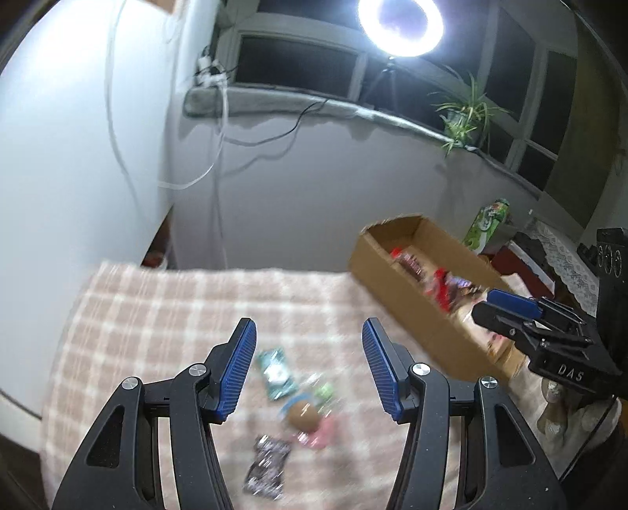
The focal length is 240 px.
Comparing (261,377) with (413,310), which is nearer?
(261,377)

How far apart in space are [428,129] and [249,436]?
83.1 centimetres

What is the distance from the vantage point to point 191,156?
20.84 inches

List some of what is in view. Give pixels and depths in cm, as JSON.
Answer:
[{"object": "checked cloth", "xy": [165, 314], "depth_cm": 21.7}]

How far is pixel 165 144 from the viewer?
1.521ft

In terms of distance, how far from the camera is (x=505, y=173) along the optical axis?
69.6 centimetres

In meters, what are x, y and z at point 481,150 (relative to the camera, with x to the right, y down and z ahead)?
(0.606, -0.388, 0.623)

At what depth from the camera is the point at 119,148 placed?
0.881 ft

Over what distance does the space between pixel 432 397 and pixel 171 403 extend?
0.267 feet

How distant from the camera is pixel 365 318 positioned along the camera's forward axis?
270 millimetres

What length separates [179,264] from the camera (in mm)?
740

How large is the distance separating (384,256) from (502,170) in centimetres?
88.8

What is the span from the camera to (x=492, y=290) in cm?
17.5

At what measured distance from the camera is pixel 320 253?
80.8cm

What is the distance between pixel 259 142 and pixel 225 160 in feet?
0.328

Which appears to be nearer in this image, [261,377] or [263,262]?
[261,377]

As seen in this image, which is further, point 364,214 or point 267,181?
point 364,214

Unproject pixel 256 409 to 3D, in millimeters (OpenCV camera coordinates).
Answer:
(-44, 124, 172)
